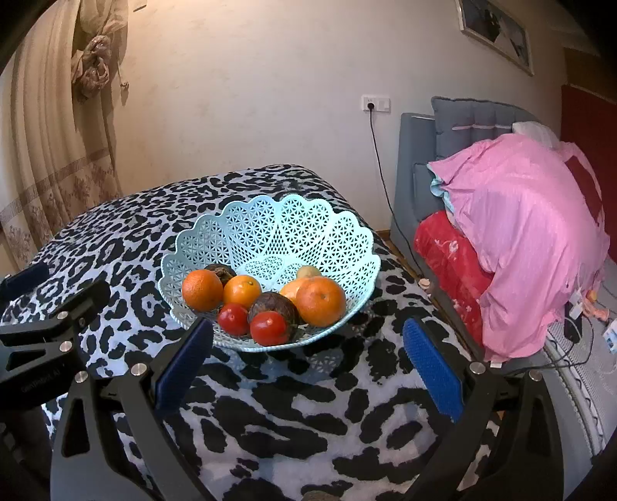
### Depth check: is the spot at x=403, y=70 in front of the spot at x=256, y=182 from the camera's point of view?
No.

### What's the z-distance of the spot at x=354, y=365 from the camera (centimeters)? Number only.
18.0

### How far is the spot at x=403, y=70 to the spot at x=354, y=365 (centimeters)? Number only.
151.4

### Which has more distance from the camera: the spot at x=399, y=126 or the spot at x=330, y=219?
spot at x=399, y=126

